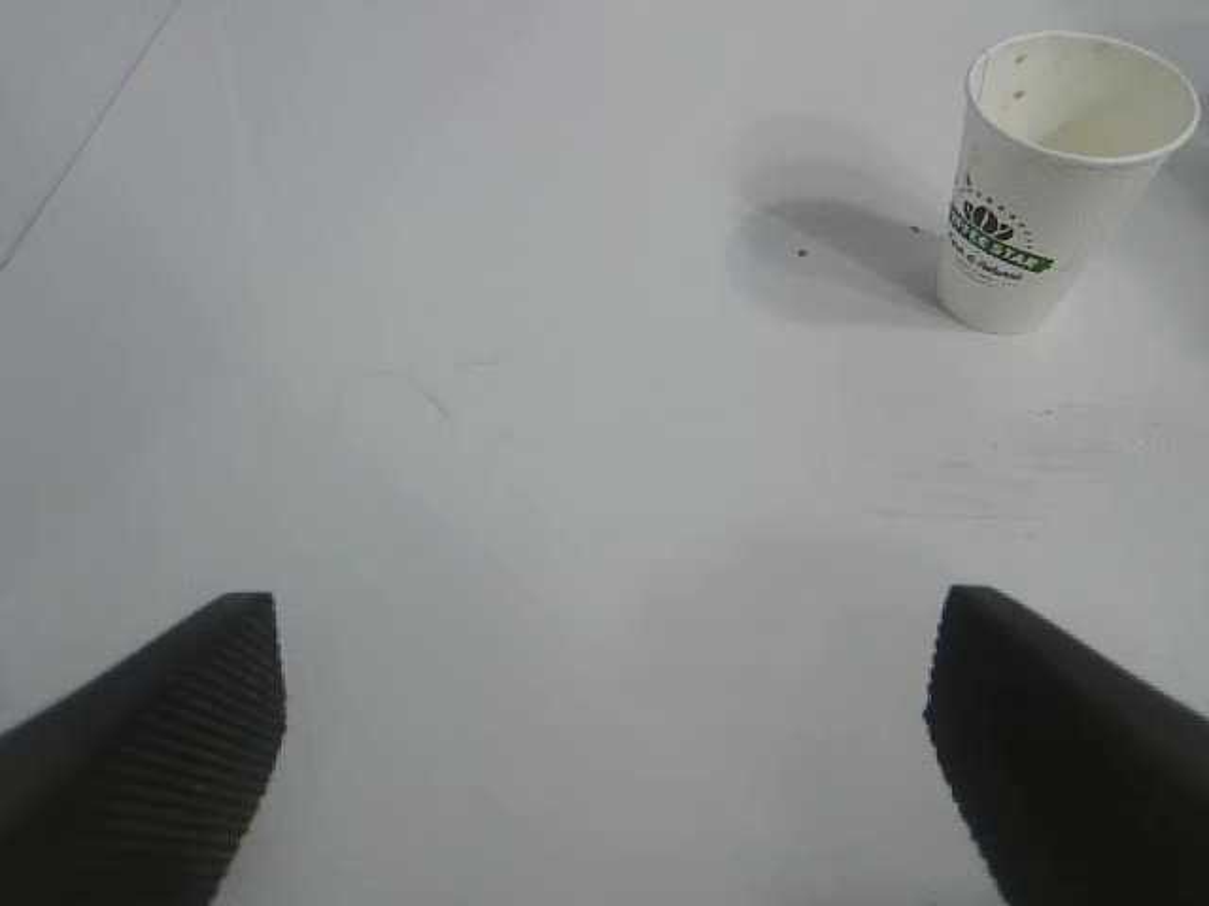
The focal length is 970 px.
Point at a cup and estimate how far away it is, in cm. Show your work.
Location: (1058, 180)
Edge pixels: (965, 112), (1111, 229)
Size in pixels = sqrt((1111 - 965)**2 + (229 - 112)**2) = 187 px
True size ~ 7.7 cm
Depth = focal length * true size / size in pixels = 970 * 7.7 / 187 = 39.9 cm
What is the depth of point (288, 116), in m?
0.570
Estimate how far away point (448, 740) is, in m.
0.358
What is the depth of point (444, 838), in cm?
33.9
